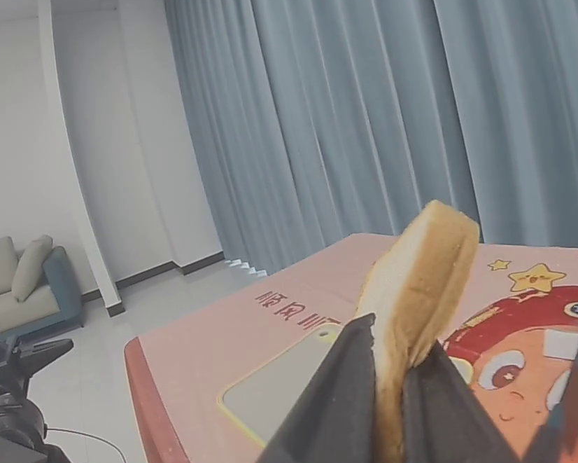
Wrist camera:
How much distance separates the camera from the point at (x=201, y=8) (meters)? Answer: 2.510 meters.
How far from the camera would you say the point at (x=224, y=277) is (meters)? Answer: 3.349 meters.
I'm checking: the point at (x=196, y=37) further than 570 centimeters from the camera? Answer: No.
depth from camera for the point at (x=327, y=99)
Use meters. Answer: 1.618 meters.
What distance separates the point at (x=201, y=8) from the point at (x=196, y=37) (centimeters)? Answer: 27.5 centimeters.
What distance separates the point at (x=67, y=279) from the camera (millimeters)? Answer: 3061 millimeters.
